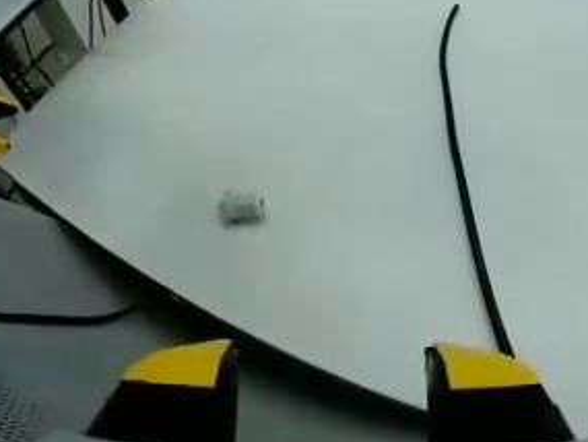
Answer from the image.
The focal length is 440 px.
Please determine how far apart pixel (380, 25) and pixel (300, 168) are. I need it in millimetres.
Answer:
205 mm
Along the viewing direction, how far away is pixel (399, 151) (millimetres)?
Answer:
323 mm
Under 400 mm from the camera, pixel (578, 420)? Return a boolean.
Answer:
true
